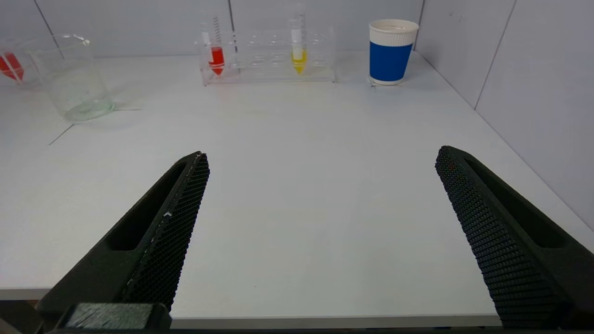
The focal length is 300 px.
nearer to lens (the point at [563, 213] / the point at [81, 67]) - the point at [563, 213]
deeper of the point at [452, 228] and the point at [527, 114] - the point at [527, 114]
the point at [320, 204]-to-point at [333, 49] depth gap - 234 mm
